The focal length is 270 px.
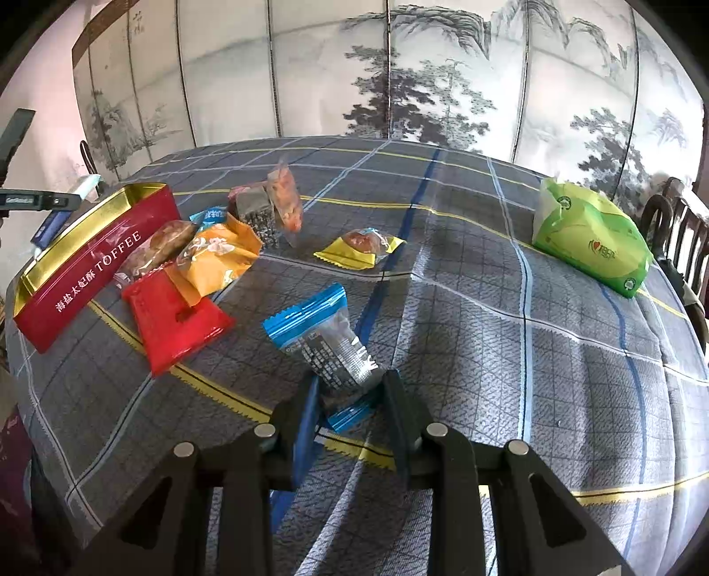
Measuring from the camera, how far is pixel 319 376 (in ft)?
0.347

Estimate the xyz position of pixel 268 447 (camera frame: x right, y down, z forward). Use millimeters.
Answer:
(-23, 40, 68)

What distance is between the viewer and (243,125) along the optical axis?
3.308 ft

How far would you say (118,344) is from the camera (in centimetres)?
16.4

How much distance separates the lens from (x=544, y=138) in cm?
72.7

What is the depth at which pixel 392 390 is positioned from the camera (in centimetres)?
9.8

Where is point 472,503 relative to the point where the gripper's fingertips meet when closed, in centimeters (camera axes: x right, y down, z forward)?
(2.7, 0.9, -8.3)

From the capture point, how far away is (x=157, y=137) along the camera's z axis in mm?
1035

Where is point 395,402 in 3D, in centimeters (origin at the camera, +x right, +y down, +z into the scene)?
(1.6, 3.4, 9.1)

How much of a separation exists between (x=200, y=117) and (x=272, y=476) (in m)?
1.554

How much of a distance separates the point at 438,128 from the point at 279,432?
117.8 centimetres

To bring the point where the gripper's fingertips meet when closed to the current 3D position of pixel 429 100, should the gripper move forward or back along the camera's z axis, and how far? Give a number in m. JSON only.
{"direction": "forward", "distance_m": 0.681}

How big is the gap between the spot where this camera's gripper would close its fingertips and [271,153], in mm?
618

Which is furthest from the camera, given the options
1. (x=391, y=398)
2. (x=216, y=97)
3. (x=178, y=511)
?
(x=216, y=97)

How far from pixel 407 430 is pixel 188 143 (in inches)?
63.48

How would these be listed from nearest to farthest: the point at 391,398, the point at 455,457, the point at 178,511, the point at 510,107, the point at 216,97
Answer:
the point at 178,511 → the point at 455,457 → the point at 391,398 → the point at 510,107 → the point at 216,97

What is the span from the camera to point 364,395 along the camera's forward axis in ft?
0.364

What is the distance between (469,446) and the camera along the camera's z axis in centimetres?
6.5

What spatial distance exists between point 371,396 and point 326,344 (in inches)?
1.24

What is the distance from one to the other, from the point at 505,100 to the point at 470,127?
20.7cm

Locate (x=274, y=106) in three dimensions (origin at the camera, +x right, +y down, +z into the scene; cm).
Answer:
(-33.4, -89.0, 93.7)

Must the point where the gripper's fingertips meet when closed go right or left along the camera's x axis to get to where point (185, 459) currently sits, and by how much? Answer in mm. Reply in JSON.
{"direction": "left", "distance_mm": 46}

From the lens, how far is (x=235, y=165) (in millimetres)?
510

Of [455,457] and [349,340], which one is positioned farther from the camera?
[349,340]

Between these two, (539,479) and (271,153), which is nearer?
(539,479)

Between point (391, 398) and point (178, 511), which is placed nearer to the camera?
point (178, 511)

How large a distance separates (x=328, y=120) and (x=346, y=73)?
23.4cm
